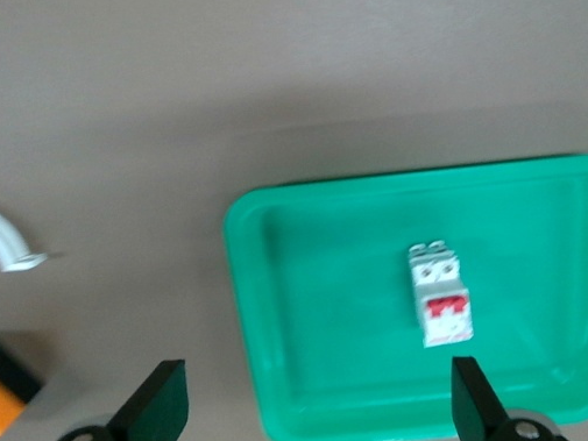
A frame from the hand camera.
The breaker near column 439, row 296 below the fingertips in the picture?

no

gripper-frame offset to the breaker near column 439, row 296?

3.3 in right / 1.3 in down / 7.1 in forward

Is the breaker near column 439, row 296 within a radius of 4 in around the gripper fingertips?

no

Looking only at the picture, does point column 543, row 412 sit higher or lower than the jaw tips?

lower

